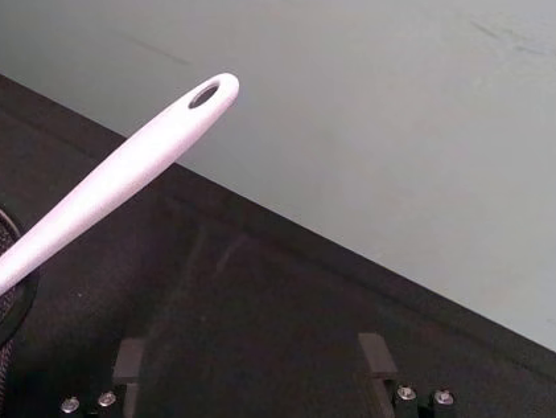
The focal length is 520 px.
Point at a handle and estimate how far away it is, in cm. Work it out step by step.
Location: (141, 159)
Opposite edges: (62, 200), (86, 229)
Size in pixels = √((86 - 62)² + (229 - 200)²) = 38 px
Real size ≈ 1.1 cm
Depth = focal length × real size / size in pixels = 520 × 1.1 / 38 = 15.1 cm
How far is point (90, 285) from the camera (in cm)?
29.9
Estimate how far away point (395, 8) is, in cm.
58.8
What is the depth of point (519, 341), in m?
0.36
